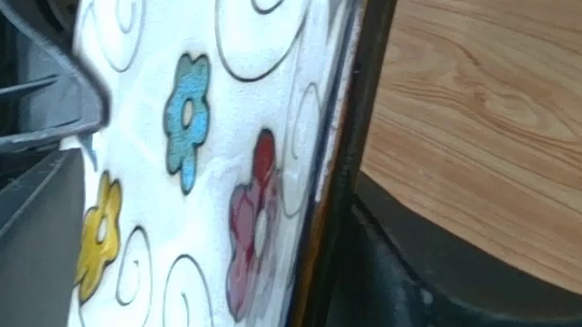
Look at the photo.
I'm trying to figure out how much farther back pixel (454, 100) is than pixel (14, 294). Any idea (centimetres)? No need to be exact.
18
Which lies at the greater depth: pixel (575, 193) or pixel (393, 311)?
pixel (575, 193)
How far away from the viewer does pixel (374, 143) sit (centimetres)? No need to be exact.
32
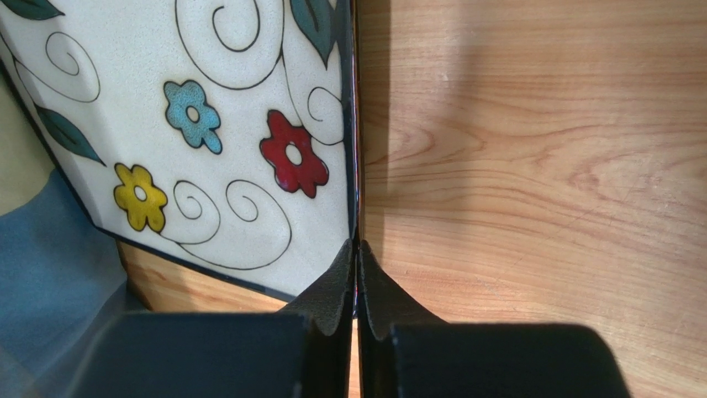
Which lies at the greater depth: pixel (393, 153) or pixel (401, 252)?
pixel (401, 252)
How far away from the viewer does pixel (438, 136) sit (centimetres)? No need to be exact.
13
